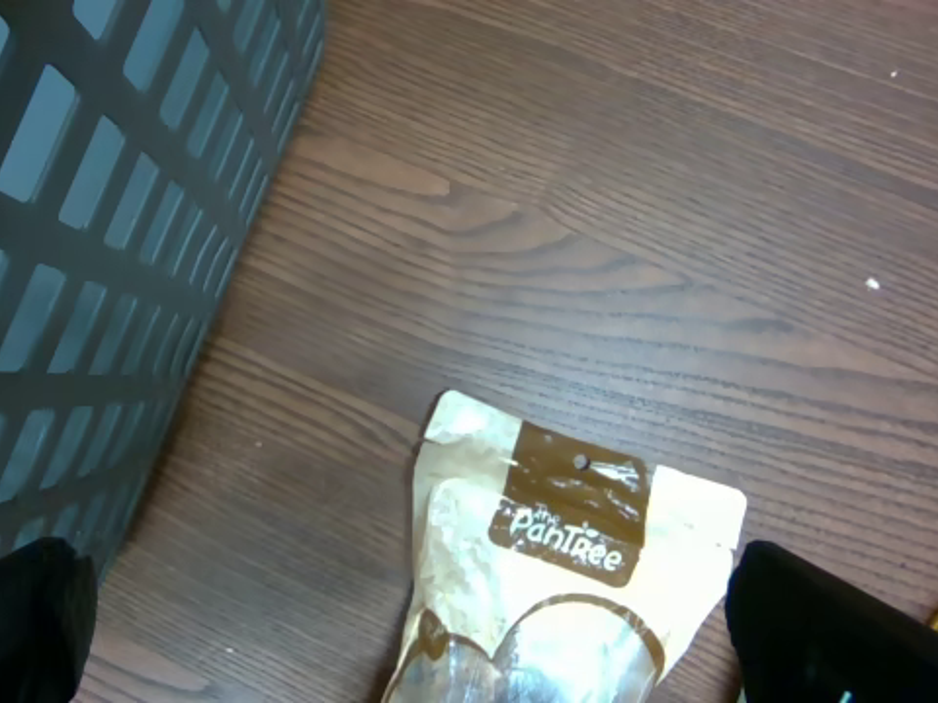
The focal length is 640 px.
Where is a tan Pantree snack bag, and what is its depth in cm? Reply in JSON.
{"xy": [571, 557], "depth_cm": 29.8}
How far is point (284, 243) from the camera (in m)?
0.334
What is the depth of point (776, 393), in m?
0.316
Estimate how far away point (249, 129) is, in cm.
25.8
